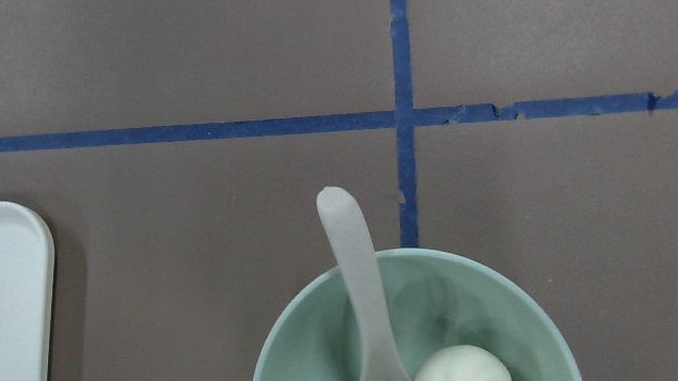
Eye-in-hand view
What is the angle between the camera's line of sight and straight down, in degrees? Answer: 12 degrees
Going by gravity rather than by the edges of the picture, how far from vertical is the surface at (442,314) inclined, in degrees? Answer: 59 degrees
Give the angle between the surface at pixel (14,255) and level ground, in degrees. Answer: 1 degree
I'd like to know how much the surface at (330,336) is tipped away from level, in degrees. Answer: 50 degrees
